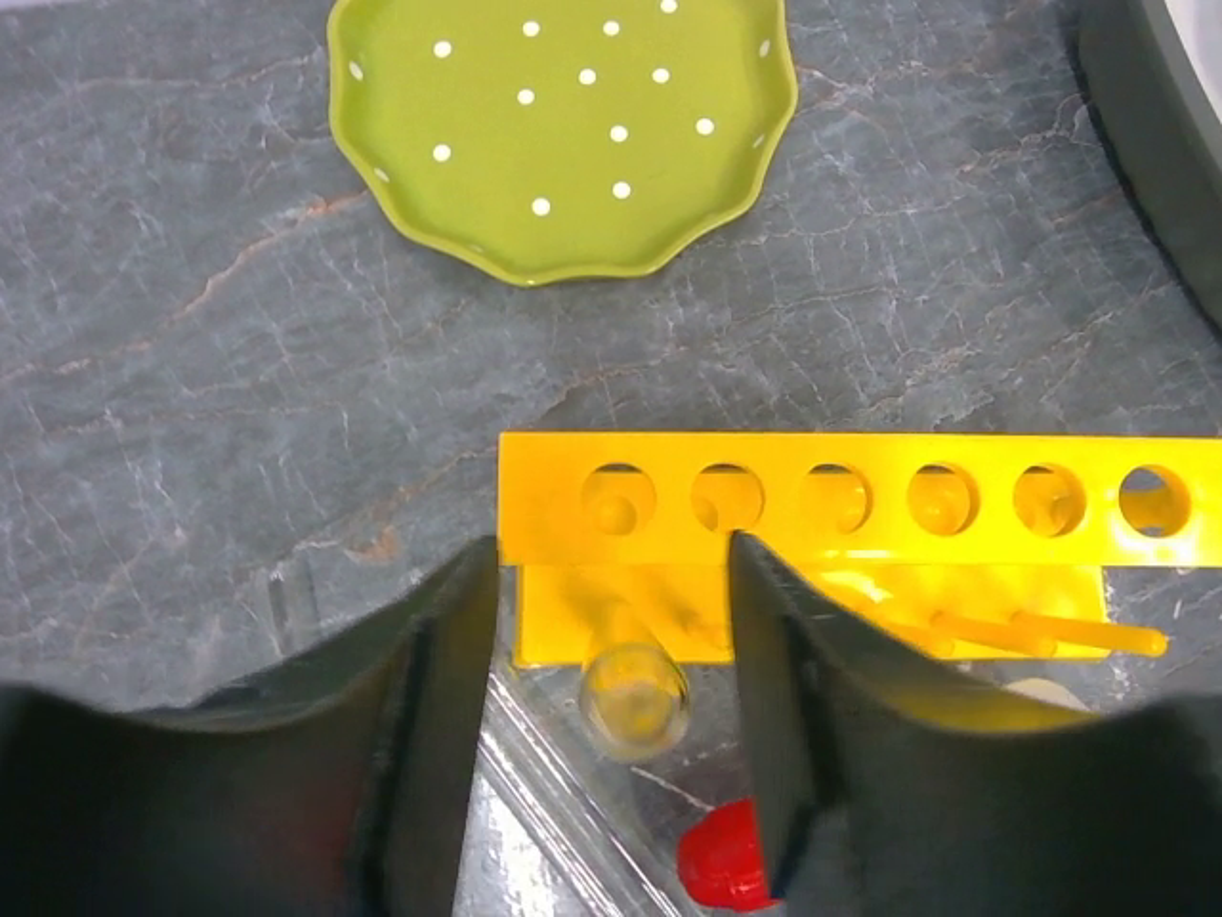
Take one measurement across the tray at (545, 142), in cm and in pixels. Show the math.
Real size ≈ 18.0 cm
Edge pixels: (337, 142), (778, 142)
Apparent size = 778 − 337 = 441 px
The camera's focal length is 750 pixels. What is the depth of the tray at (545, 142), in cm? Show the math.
Distance = focal length × real size ÷ apparent size = 750 × 18.0 ÷ 441 = 30.6 cm
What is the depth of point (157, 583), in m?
0.297
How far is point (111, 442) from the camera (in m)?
0.305
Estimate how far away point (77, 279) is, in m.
0.315
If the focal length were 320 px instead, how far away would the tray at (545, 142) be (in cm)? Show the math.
Distance = focal length × real size ÷ apparent size = 320 × 18.0 ÷ 441 = 13.1 cm
